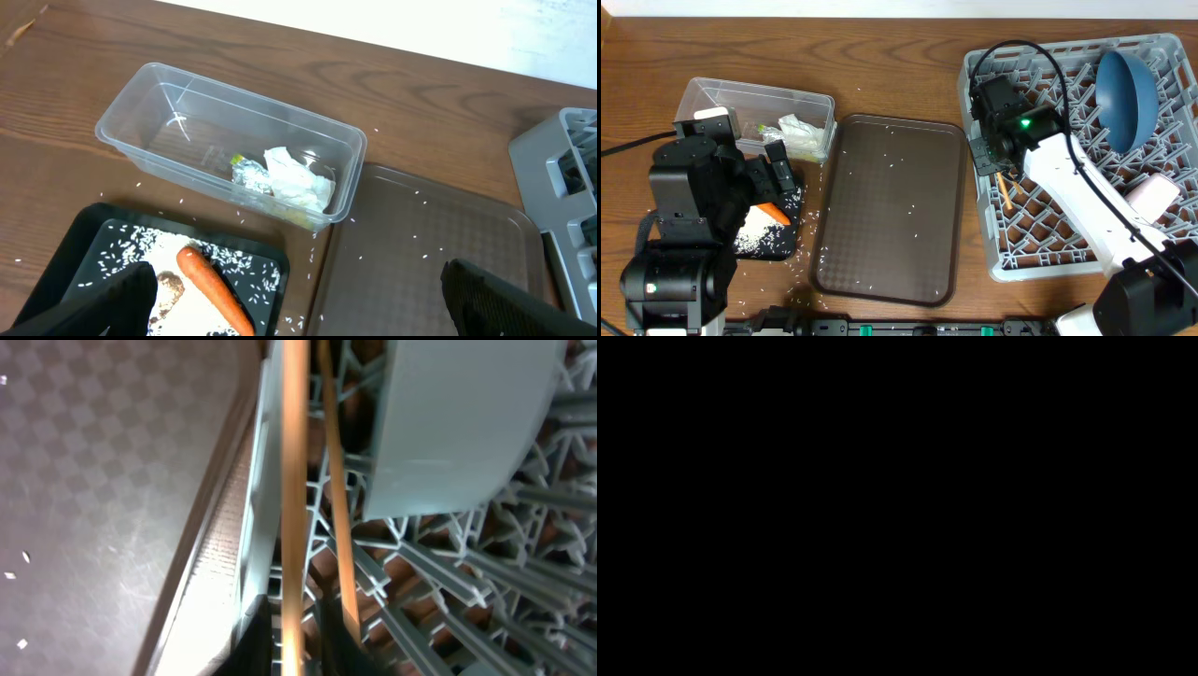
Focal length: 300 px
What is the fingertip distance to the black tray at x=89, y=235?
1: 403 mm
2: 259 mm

1

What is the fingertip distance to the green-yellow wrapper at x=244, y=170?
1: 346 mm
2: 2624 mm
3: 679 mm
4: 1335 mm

1

